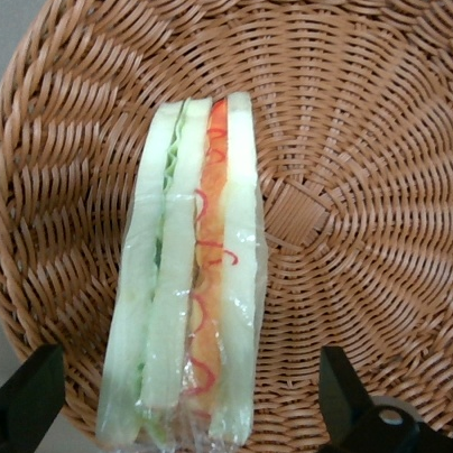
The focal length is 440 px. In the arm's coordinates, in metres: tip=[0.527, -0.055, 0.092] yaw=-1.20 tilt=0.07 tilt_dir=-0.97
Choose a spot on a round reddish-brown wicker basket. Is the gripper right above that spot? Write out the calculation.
Round reddish-brown wicker basket: pixel (403, 107)
Spot straight below the gripper: (195, 352)
Error right in the image ~ 0.112 m
Error up in the image ~ 0.096 m
Image right, in the arm's axes = (cos(yaw), sin(yaw)) = (cos(-1.20), sin(-1.20)) = (0.362, -0.932)
Image up, in the arm's axes = (-sin(yaw), cos(yaw)) = (0.932, 0.362)
Move = error right * image right + error up * image up = 0.112 * (0.362, -0.932) + 0.096 * (0.932, 0.362) = (0.130, -0.070) m
Target = tip + move = (0.527, -0.055) + (0.130, -0.070) = (0.657, -0.125) m
Length of the move = sqrt(0.130**2 + (-0.070)**2) = 0.148 m
Lined up (within 0.02 m)? 0.148 >= 0.02, so no
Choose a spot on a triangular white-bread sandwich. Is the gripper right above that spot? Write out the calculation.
Triangular white-bread sandwich: pixel (192, 276)
Spot straight below the gripper: (195, 352)
Error right in the image ~ 0.000 m
Error up in the image ~ 0.030 m
Image right, in the arm's axes = (cos(yaw), sin(yaw)) = (cos(-1.20), sin(-1.20)) = (0.362, -0.932)
Image up, in the arm's axes = (-sin(yaw), cos(yaw)) = (0.932, 0.362)
Move = error right * image right + error up * image up = 0.000 * (0.362, -0.932) + 0.030 * (0.932, 0.362) = (0.028, 0.011) m
Target = tip + move = (0.527, -0.055) + (0.028, 0.011) = (0.555, -0.044) m
Length of the move = sqrt(0.028**2 + 0.011**2) = 0.030 m
Lined up (within 0.02 m)? 0.030 >= 0.02, so no
